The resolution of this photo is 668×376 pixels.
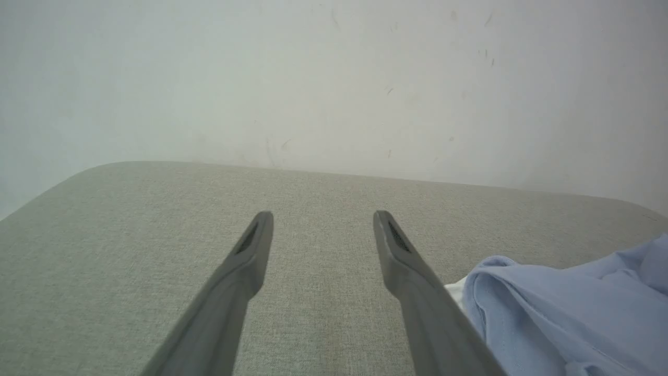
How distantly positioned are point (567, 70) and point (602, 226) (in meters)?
0.32

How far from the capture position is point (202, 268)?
9.21 inches

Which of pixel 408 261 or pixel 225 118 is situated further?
pixel 225 118

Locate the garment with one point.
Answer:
(563, 308)

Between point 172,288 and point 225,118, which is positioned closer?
point 172,288

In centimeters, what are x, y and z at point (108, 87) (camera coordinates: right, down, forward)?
(-45.0, -18.8, 50.2)

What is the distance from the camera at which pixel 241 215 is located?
30.8cm

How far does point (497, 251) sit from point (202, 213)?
13.48 inches

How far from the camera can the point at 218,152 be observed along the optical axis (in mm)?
586

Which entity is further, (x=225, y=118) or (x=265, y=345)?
(x=225, y=118)

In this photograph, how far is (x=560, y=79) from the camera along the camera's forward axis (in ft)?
1.62

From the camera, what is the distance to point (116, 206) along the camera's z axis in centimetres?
31.2

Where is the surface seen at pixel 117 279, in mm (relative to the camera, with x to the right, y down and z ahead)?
(-187, 85, 218)

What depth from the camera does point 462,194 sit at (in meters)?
0.41

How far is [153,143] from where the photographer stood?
572 millimetres

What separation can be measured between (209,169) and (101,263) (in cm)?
21.4

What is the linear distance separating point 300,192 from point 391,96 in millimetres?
286

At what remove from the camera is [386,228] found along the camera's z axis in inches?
3.63
